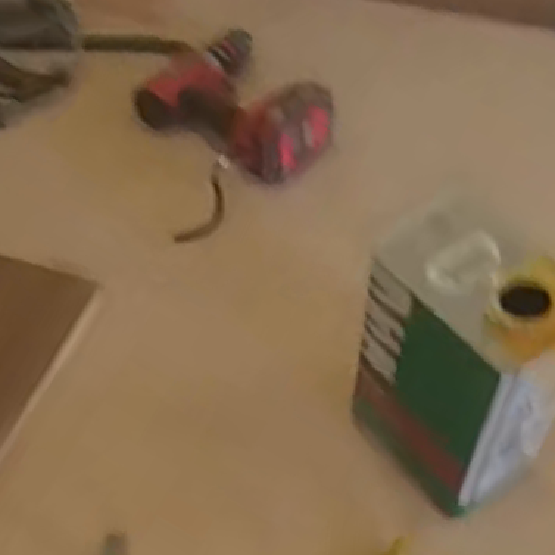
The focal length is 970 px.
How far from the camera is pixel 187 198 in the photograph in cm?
112.8

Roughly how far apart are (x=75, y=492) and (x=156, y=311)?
19.9 centimetres

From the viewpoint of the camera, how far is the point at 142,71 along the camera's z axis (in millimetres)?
1220

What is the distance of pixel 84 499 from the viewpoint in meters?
0.830

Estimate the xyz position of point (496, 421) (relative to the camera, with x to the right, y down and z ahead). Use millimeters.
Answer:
(165, 108, 715)

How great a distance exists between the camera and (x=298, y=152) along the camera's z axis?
44.33 inches

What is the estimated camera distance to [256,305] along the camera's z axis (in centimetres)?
94.2

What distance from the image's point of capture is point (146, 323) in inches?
36.96

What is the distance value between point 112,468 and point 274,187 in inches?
15.47

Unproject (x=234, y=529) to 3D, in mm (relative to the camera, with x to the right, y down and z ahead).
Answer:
(-36, 213, 802)

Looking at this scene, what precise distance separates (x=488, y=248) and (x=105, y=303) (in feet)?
1.354

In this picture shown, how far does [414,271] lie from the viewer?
732 millimetres

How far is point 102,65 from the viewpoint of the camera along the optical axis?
1232mm

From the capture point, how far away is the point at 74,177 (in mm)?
1224

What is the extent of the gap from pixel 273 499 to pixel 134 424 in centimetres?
14.6

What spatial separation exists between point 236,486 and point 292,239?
29.1 centimetres

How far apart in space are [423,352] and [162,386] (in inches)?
9.62

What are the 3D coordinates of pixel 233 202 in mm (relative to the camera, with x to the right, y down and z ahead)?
(-49, -82, 1102)
